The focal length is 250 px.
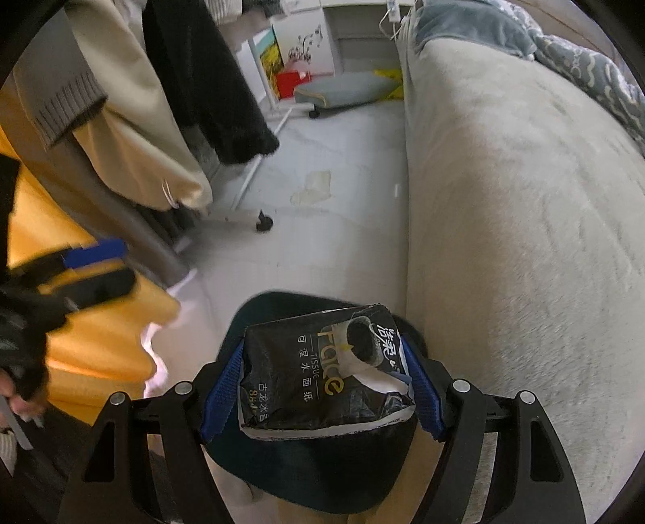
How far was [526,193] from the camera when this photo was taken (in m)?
0.122

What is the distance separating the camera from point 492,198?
5.74 inches

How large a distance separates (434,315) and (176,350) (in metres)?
0.646

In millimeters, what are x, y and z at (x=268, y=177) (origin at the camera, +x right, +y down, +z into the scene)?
(-182, -327, 804)

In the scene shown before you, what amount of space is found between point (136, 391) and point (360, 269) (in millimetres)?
697

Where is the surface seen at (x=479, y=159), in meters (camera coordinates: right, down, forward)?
(0.140, -0.100, 0.170)

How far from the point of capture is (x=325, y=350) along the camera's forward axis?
0.099m

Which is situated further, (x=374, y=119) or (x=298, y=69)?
(x=298, y=69)

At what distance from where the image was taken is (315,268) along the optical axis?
60.8cm

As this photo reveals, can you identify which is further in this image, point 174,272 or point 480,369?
point 174,272

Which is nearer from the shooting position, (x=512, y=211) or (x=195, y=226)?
(x=512, y=211)

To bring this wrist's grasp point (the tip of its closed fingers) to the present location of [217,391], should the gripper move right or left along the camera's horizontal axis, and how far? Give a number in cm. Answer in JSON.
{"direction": "left", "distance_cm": 3.7}

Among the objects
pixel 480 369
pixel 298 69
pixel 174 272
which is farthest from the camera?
pixel 298 69

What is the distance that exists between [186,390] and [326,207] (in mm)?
667

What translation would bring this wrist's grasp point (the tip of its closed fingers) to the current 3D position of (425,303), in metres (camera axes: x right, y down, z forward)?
(0.105, -0.003, 0.108)

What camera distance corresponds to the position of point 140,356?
1.656 feet

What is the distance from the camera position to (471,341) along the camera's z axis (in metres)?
0.129

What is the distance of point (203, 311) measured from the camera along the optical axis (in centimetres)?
61.0

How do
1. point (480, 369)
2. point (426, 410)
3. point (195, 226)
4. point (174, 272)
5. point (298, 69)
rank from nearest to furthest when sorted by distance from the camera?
point (426, 410) → point (480, 369) → point (174, 272) → point (195, 226) → point (298, 69)

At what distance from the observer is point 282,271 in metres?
0.620

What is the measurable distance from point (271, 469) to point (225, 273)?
21.18 inches

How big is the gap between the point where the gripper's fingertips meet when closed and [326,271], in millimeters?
470

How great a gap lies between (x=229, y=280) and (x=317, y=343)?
590 millimetres

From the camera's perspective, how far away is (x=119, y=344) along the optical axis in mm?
453

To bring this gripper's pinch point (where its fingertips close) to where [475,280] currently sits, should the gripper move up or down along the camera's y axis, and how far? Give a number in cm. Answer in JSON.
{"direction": "up", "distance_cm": 3.0}

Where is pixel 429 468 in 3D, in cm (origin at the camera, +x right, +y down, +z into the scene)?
(7.0, 12.7, 11.0)

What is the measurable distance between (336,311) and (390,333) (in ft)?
0.088
